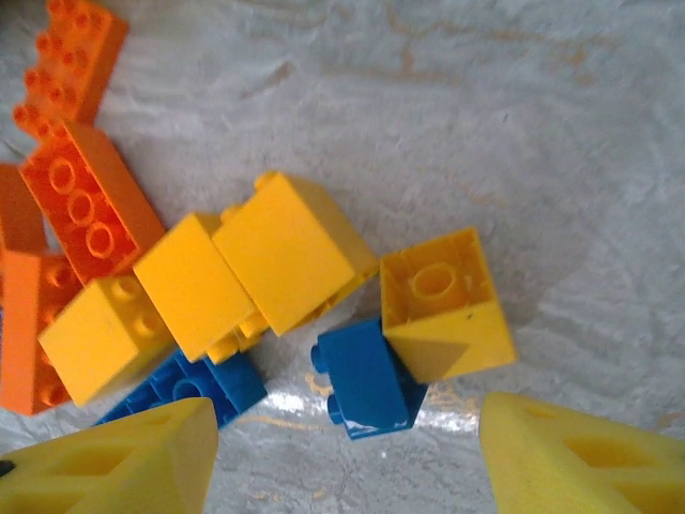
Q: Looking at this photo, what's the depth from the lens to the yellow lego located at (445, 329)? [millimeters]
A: 112mm
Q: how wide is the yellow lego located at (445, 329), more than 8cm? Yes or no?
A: no
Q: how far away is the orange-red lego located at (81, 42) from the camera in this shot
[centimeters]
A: 17.3cm
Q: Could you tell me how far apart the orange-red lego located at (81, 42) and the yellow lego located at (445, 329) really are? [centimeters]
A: 18.6cm
